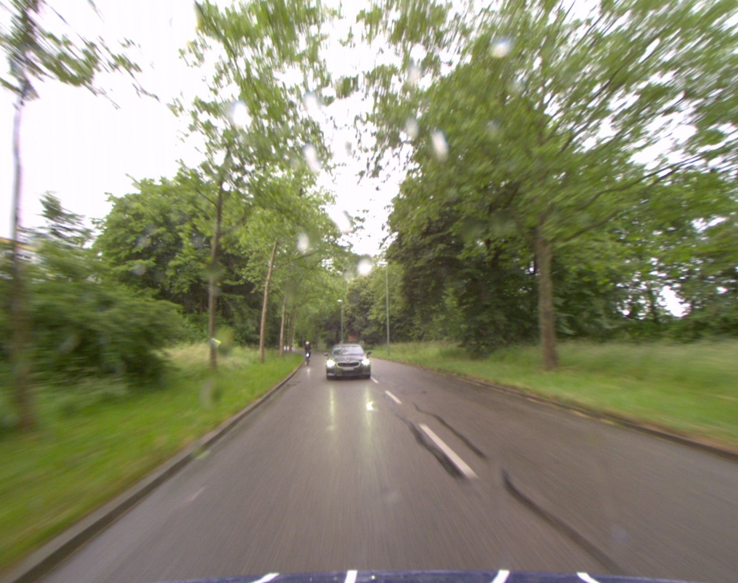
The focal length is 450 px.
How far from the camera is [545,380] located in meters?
13.5

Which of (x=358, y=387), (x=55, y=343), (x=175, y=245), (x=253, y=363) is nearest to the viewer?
(x=55, y=343)

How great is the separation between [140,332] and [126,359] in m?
0.96

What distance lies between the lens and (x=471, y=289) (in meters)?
27.7

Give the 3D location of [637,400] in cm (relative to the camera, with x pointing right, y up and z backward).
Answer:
(595, -246, -1000)

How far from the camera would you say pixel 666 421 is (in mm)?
7563

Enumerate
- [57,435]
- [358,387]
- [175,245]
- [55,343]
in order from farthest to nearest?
[175,245], [358,387], [55,343], [57,435]

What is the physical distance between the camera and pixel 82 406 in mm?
8600

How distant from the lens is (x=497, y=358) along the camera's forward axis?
2346 cm

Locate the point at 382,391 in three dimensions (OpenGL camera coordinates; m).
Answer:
(0.40, -3.32, -14.56)

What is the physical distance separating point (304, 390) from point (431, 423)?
25.9 ft

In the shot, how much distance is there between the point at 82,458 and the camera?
5.66 meters

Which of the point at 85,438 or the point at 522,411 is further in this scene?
the point at 522,411

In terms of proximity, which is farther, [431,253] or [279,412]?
[431,253]

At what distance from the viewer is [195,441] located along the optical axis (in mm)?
6781

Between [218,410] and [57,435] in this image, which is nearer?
[57,435]

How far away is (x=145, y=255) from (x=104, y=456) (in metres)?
33.9

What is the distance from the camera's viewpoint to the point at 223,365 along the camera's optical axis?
65.0 ft

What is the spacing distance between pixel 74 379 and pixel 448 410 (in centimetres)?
912

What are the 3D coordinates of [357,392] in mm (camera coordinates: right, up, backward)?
(-414, -3359, -14558)

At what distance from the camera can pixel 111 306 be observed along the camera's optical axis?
11845mm

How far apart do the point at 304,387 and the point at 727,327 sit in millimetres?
29263

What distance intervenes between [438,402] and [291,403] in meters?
4.10
